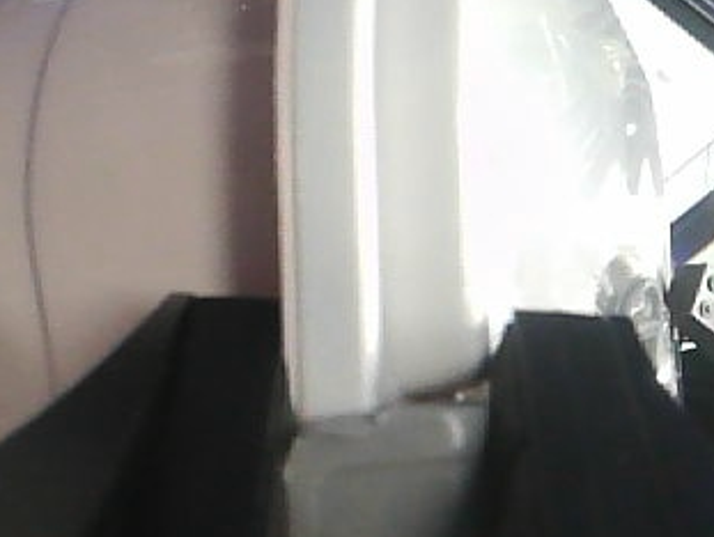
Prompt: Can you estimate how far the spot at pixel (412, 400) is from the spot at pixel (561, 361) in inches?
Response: 0.5

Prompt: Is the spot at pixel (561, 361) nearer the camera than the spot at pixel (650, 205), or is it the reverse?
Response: spot at pixel (561, 361)

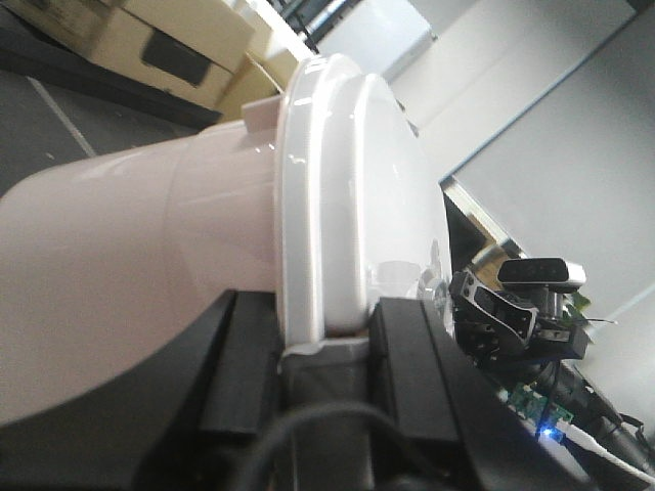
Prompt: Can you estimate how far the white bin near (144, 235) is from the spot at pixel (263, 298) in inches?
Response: 2.4

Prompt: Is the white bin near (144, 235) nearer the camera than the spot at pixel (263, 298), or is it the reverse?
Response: spot at pixel (263, 298)

